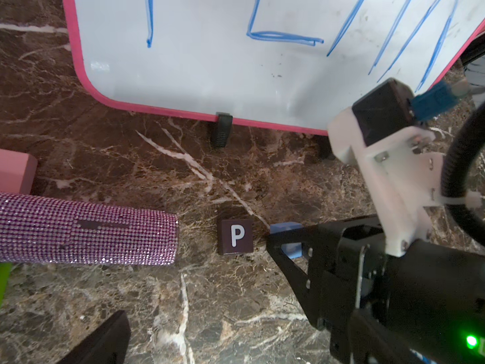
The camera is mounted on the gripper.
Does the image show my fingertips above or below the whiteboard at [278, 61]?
In the image, the fingertips are below the whiteboard at [278, 61].
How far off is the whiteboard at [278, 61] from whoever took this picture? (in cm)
The range from the camera to the whiteboard is 18.5 cm.
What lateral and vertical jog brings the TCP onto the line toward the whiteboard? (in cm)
To line the gripper up with the whiteboard, it should move 3.3 cm to the right and 9.6 cm up.
